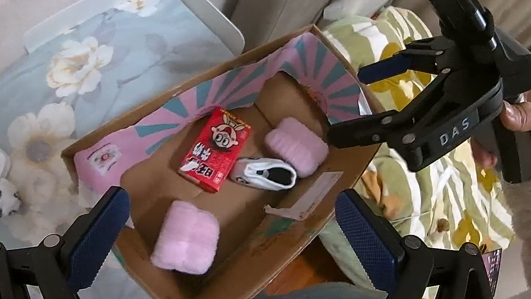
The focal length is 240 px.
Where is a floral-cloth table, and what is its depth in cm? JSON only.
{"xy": [138, 34], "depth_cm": 33.5}
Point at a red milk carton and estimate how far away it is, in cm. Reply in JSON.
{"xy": [215, 148], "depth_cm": 27.2}
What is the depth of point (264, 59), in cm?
27.1
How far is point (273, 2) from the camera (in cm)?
46.3
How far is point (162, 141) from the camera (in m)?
0.274
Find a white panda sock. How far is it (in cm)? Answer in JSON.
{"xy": [266, 174], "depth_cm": 27.3}
